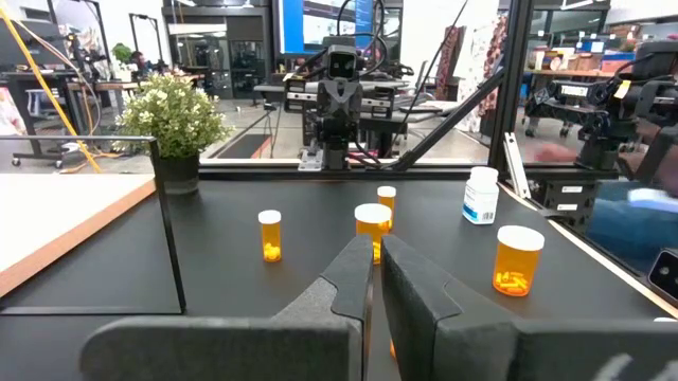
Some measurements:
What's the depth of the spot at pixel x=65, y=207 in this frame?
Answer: 0.224 m
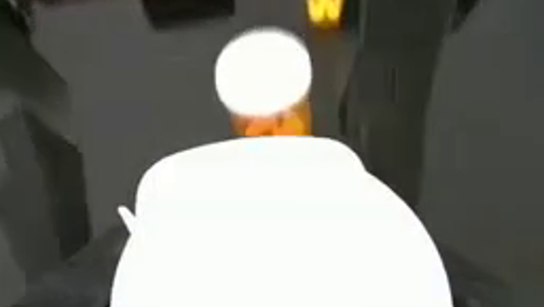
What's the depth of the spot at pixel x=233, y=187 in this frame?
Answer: 0.088 m
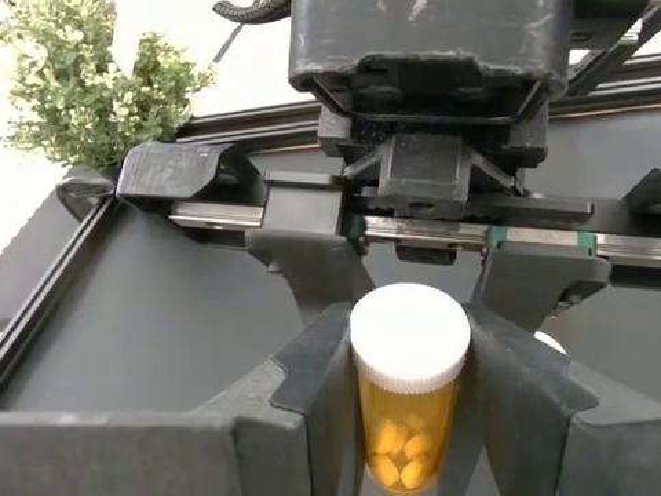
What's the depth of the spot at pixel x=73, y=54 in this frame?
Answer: 0.369 m
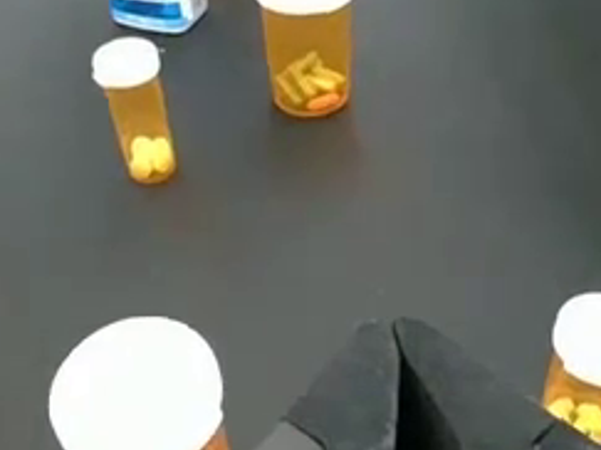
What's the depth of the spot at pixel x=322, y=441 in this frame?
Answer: 0.069 m
